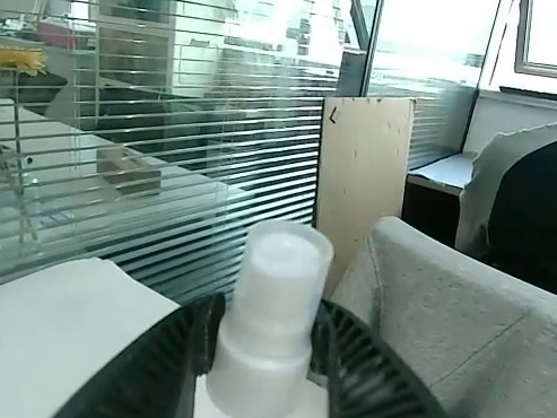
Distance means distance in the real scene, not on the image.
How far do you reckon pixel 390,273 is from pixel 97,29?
about 54.4 centimetres
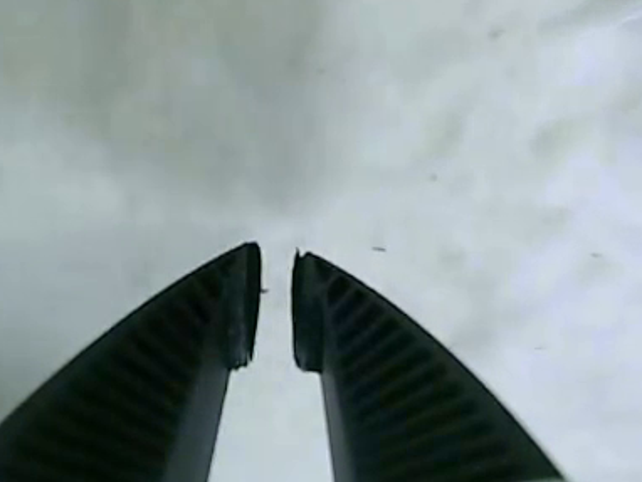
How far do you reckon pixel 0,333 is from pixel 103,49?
about 6.4 centimetres
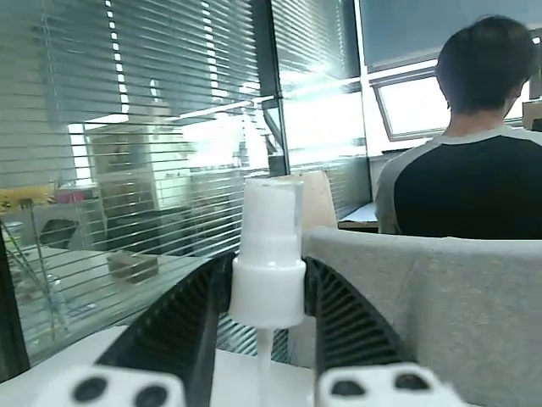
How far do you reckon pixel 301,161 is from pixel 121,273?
about 87.9 centimetres
